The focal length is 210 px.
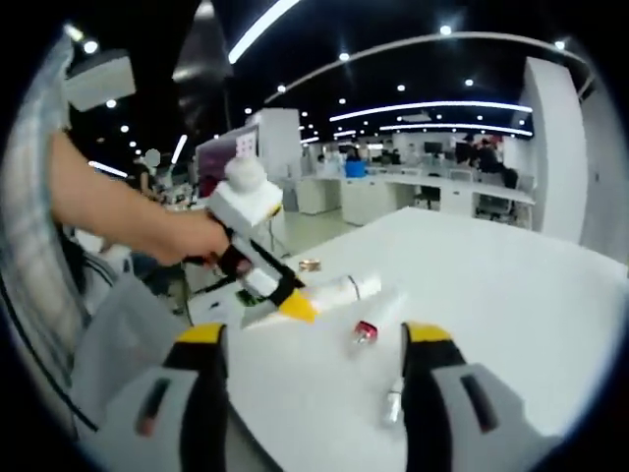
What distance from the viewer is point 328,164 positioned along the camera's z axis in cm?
347.0

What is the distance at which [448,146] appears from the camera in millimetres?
4239

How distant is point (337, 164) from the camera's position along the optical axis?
11.197 feet

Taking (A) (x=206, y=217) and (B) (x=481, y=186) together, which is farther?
(B) (x=481, y=186)

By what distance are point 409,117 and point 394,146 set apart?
103.1cm

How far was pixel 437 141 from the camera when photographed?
4.407m

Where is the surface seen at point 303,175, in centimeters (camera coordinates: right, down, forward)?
(-23.7, -118.1, 402.3)

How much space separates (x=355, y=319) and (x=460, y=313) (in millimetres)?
215

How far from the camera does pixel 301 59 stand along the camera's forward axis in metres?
2.369

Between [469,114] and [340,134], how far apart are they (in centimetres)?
379.7

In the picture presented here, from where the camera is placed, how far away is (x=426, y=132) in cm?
451.1

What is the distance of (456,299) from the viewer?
34.7cm

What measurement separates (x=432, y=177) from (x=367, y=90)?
99.29 inches

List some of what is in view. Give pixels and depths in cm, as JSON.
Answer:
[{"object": "small tubes", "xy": [392, 403], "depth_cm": 16.5}, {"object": "white tube", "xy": [340, 290], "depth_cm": 24.3}, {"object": "red-banded bottle", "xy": [376, 321], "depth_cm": 29.5}]

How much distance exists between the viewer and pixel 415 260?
53.3cm

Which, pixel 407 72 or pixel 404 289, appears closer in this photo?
pixel 404 289

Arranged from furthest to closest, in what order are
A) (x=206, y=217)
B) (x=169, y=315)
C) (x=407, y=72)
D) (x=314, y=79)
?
(x=314, y=79), (x=407, y=72), (x=169, y=315), (x=206, y=217)

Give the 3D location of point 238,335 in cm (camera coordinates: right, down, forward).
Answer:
(-14.1, 18.7, 32.8)
